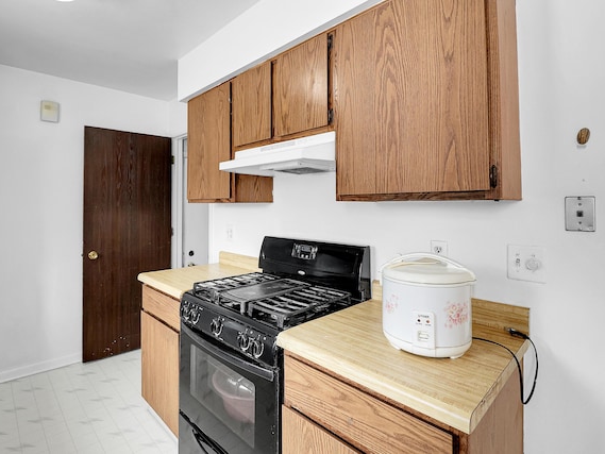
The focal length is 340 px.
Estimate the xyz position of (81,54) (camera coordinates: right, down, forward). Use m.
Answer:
(-1.58, -1.23, 2.37)

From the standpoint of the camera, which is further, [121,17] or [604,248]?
[121,17]

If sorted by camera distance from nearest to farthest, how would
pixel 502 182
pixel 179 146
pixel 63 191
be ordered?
pixel 502 182 < pixel 63 191 < pixel 179 146

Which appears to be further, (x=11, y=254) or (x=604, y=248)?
(x=11, y=254)

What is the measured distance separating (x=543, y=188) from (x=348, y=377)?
88 centimetres

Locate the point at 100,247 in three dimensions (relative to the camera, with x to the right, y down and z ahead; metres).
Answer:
(-1.79, 0.18, 2.93)

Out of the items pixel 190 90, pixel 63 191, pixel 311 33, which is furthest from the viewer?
pixel 63 191

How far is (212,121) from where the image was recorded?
2.08m

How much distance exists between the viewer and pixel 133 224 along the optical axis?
313 cm

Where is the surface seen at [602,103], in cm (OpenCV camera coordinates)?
(89, -37, 103)

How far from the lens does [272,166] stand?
151cm

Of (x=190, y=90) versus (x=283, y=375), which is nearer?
(x=283, y=375)

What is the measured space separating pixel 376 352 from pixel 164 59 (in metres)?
2.52

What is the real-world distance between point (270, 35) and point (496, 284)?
154 cm

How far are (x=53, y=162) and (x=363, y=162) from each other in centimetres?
275

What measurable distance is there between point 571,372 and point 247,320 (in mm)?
1083

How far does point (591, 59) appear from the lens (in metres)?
1.05

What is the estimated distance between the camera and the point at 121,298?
3073 mm

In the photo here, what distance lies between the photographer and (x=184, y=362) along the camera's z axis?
1645mm

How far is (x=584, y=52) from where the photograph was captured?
1.06 metres

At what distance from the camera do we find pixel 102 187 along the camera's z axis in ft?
9.63

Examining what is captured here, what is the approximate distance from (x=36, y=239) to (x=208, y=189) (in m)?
1.71

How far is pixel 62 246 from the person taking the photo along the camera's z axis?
2.82 metres
